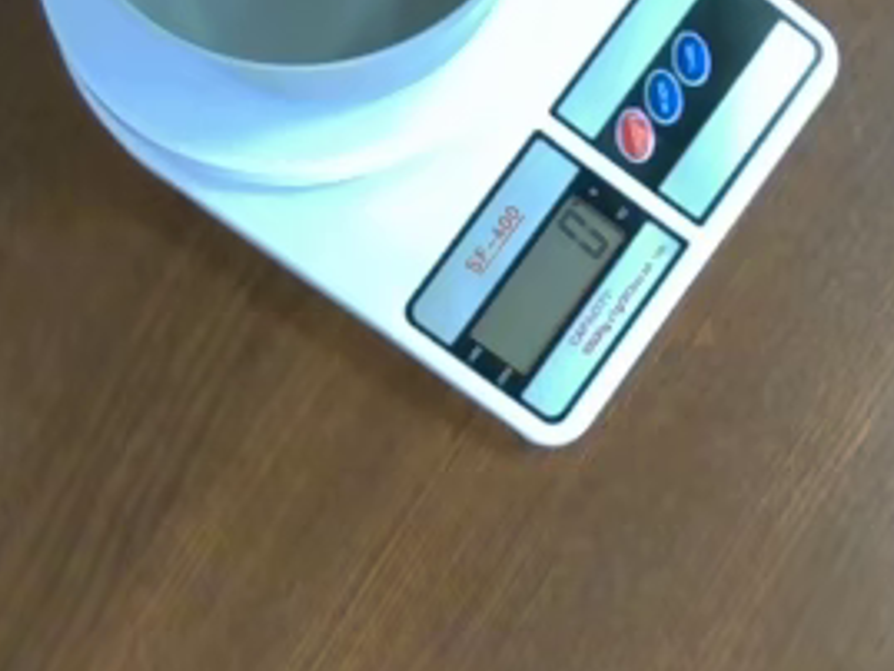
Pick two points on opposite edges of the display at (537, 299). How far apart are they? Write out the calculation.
Actual size ≈ 5.1 cm
Edge pixels: (498, 353), (599, 214)
Size in the image = sqrt((599 - 498)^2 + (353 - 214)^2) = 172 px
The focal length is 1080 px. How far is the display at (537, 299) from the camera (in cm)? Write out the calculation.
Distance from the camera = focal length * actual size / size in the image = 1080 * 5.1 / 172 = 32.0 cm
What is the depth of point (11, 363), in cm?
32.9
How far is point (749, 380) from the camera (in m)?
0.330
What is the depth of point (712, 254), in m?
0.333
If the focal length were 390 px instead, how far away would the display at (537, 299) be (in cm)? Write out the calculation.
Distance from the camera = focal length * actual size / size in the image = 390 * 5.1 / 172 = 11.6 cm
